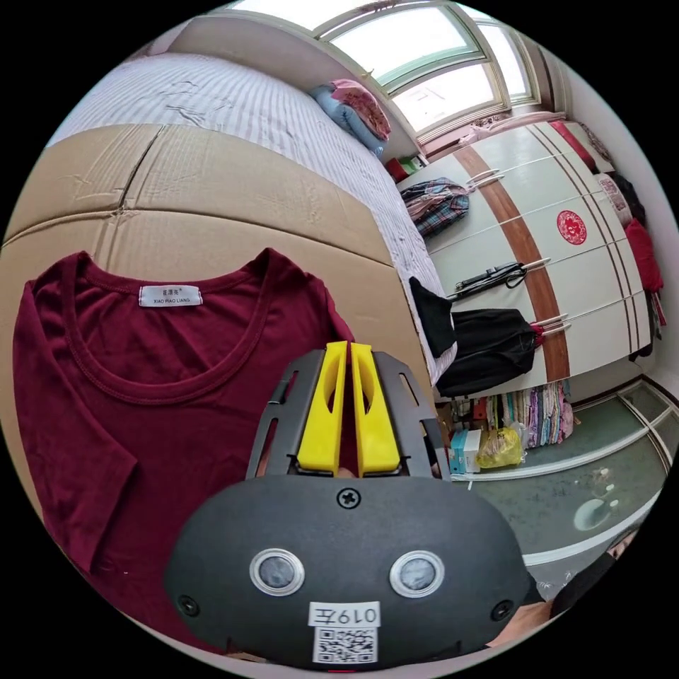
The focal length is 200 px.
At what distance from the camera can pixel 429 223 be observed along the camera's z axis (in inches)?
79.42

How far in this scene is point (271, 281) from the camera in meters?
0.305

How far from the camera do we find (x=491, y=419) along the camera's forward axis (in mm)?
2110

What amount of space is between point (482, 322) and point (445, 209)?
1386 millimetres

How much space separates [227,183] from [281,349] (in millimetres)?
362

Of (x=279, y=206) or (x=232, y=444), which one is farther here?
(x=279, y=206)

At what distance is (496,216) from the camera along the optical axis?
1.638m

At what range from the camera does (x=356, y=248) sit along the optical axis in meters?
0.584

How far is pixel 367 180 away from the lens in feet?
3.478

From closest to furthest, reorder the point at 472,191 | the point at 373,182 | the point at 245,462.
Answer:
the point at 245,462 < the point at 373,182 < the point at 472,191

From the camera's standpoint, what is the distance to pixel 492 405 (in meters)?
2.116

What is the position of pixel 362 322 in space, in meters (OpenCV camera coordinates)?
(0.052, -0.054, 0.504)

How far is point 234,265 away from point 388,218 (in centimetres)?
106.8

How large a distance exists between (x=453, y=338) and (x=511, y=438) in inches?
70.96

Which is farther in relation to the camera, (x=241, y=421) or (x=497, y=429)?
(x=497, y=429)

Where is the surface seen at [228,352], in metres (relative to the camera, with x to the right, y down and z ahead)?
(-0.152, 0.011, 0.243)

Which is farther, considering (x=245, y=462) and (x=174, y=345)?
(x=245, y=462)

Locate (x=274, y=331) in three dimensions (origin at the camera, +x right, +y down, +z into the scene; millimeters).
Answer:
(-106, -20, 304)

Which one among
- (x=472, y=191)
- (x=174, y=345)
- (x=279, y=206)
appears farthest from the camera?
(x=472, y=191)

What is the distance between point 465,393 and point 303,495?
2.441 m

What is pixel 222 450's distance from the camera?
0.655 feet

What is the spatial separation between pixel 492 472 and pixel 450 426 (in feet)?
2.938

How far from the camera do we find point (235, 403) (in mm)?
231
